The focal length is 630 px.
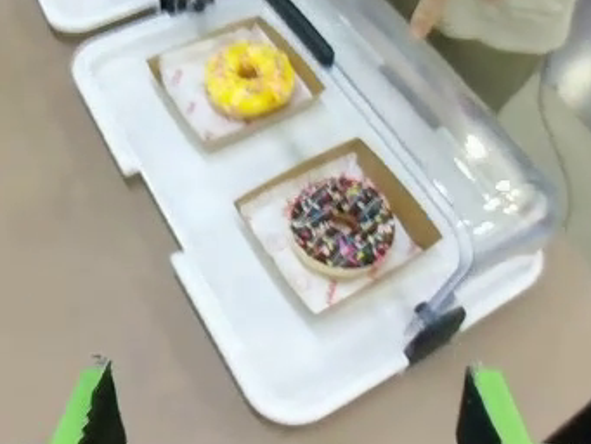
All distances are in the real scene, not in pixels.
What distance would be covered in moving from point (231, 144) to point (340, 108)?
0.402 feet

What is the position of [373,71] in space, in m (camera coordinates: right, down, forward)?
(0.056, -0.105, 0.432)

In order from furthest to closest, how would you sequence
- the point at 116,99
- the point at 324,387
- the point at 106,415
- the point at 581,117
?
1. the point at 581,117
2. the point at 116,99
3. the point at 324,387
4. the point at 106,415

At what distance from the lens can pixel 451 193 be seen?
39.3cm

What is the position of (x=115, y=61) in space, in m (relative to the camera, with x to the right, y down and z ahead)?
(-0.194, -0.174, 0.646)

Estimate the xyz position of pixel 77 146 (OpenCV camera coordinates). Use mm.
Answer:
(-220, -76, 606)

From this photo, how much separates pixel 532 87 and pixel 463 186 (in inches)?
66.08

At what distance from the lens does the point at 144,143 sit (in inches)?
23.87

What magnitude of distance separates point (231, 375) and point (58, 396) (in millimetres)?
148

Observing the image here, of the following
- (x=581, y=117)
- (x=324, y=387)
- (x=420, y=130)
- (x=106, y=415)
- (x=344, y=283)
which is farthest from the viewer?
(x=581, y=117)

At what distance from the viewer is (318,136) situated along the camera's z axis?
0.628 metres

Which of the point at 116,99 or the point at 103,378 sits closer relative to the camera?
the point at 103,378

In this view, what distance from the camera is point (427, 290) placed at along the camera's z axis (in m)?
0.556

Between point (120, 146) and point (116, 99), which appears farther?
point (116, 99)

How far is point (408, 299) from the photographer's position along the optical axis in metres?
0.551

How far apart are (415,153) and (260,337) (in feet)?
0.703

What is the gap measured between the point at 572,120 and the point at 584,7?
62.8 cm

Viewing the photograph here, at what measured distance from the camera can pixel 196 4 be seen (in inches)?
25.78

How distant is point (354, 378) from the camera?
0.500 meters

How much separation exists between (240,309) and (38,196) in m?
0.229

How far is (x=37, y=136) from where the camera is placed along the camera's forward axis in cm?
60.9

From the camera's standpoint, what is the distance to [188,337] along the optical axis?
52.3cm

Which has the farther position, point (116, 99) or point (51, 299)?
point (116, 99)
